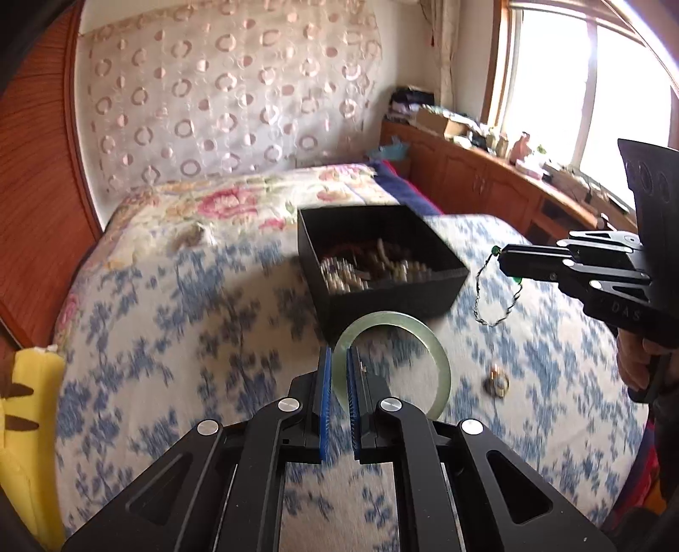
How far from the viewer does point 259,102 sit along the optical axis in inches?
57.99

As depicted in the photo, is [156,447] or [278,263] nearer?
[156,447]

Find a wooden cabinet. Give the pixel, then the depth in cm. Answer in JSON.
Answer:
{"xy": [488, 178], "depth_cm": 121.5}

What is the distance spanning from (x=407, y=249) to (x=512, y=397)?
19.0 cm

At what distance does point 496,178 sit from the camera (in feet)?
3.83

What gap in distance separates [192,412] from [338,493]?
11.5 cm

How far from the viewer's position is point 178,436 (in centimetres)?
13.6

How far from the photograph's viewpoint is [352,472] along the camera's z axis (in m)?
0.14

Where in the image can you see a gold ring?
(498,382)

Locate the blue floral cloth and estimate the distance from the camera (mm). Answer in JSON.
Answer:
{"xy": [170, 340], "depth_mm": 193}

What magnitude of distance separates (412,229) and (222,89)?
189.0 centimetres

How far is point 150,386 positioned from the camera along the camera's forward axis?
159mm

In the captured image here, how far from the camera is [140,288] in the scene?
23.2 centimetres

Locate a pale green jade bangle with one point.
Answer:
(429, 336)

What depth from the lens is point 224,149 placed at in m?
1.61

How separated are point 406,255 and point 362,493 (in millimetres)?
226

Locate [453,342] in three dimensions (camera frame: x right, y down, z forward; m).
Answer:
(0.104, 0.048, 0.218)

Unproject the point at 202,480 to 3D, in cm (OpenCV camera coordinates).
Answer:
(-3.4, 4.8, 4.6)

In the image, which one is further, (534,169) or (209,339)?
(534,169)

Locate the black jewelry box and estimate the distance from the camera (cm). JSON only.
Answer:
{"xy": [425, 292], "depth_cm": 20.2}

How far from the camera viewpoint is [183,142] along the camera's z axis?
55.91 inches

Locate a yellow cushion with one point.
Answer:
(26,425)

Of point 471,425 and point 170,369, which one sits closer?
point 471,425
